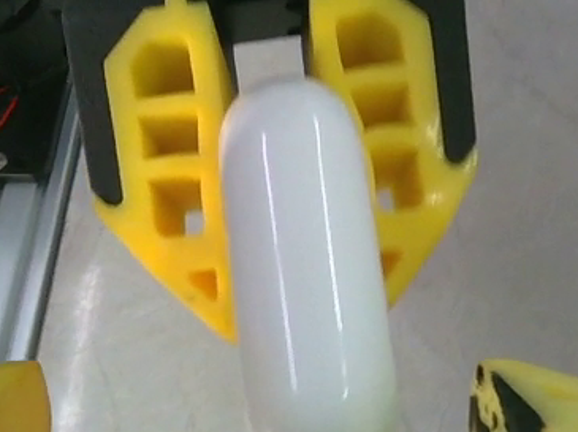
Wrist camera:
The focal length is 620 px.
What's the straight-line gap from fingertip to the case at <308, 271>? About 22 mm.
